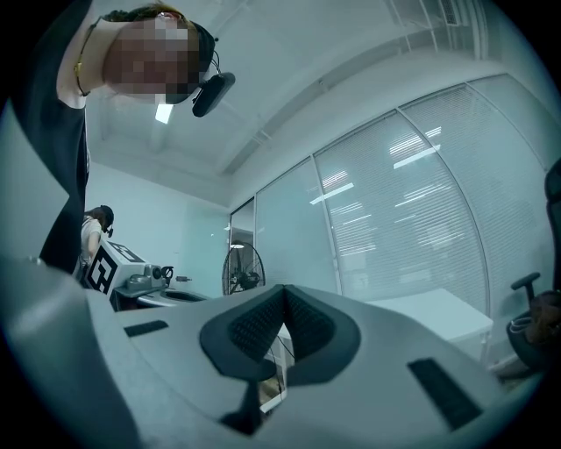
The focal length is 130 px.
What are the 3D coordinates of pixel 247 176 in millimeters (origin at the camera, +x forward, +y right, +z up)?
(2431, -693, 879)

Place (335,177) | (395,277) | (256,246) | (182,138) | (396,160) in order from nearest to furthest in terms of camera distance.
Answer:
1. (395,277)
2. (396,160)
3. (335,177)
4. (256,246)
5. (182,138)

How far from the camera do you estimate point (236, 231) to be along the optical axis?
7.817ft

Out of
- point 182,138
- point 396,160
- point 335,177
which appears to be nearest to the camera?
point 396,160

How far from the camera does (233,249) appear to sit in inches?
57.28

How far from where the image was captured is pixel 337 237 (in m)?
1.078

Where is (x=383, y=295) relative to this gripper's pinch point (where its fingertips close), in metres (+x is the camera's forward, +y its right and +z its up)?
(0.612, 0.699, -0.458)

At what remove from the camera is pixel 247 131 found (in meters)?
1.990

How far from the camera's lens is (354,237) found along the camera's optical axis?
978 mm

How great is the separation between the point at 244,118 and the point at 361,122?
181.0 cm

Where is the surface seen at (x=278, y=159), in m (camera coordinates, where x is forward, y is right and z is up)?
(1.883, -0.079, 0.951)

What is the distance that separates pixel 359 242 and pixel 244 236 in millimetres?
1739

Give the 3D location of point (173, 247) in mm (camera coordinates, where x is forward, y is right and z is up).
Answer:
(1713, -1739, -402)

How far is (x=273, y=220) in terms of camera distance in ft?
5.461

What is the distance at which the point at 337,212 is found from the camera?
112.3 cm

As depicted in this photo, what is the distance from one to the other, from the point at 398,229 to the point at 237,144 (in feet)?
8.655

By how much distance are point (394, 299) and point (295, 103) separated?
8.949 feet

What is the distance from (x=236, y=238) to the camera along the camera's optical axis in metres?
2.337

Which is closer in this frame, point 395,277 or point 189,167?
point 395,277

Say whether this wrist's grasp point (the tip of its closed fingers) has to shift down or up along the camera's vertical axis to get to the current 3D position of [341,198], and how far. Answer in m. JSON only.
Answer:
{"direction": "up", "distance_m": 0.266}

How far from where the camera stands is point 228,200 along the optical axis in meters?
2.737

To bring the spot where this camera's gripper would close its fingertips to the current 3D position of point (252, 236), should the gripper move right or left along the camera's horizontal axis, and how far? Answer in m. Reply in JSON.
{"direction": "left", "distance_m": 0.469}

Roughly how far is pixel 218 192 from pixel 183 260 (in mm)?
1546

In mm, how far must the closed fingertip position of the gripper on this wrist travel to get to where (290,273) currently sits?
1299

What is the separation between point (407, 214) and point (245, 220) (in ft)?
6.970

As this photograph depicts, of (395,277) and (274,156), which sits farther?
(274,156)

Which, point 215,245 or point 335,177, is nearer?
point 335,177
